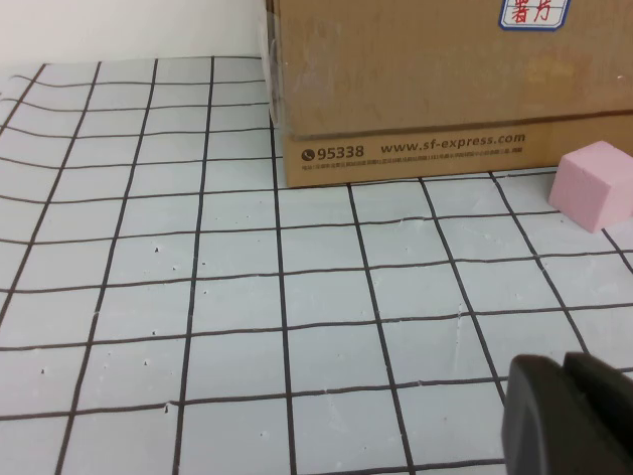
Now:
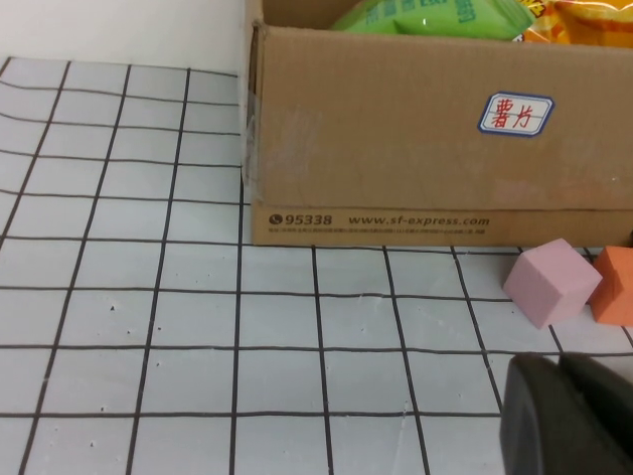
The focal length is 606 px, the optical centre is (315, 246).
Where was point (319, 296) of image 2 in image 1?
[359, 224]
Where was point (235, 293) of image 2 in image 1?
[275, 229]
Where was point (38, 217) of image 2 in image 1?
[80, 185]
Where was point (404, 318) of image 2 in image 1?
[448, 235]
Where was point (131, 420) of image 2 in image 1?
[183, 340]
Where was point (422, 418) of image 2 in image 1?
[478, 317]
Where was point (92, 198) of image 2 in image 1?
[129, 166]
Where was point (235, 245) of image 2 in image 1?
[271, 190]
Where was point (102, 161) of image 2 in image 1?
[137, 136]
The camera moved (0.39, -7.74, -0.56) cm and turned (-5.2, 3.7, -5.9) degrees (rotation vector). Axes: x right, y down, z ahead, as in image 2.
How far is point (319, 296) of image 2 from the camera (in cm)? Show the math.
Match in image 1: (359, 224)
Lens distortion: small
With the camera's turn undone = (359, 224) rotated by (5.2, -3.7, 5.9) degrees = (325, 171)
Shift in y = 171 − 296 = -125 px
Pixels from centre = 171 − 246 = -75 px
Depth = (focal length × move down − pixels from centre × move ahead) ÷ shift = (606 × (-7.74) − (-75) × (-0.56)) ÷ (-125) = (-4690.44 − 42) ÷ (-125) = -4732.44 ÷ (-125) = 37.9 cm
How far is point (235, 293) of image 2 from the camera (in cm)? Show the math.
Match in image 1: (275, 229)
Lens distortion: small
With the camera's turn undone = (275, 229) rotated by (5.2, -3.7, 5.9) degrees = (240, 167)
Shift in y = 167 − 293 = -126 px
Pixels from centre = 167 − 246 = -79 px
Depth = (focal length × move down − pixels from centre × move ahead) ÷ shift = (606 × (-7.74) − (-79) × (-0.56)) ÷ (-126) = (-4690.44 − 44.24) ÷ (-126) = -4734.68 ÷ (-126) = 37.6 cm
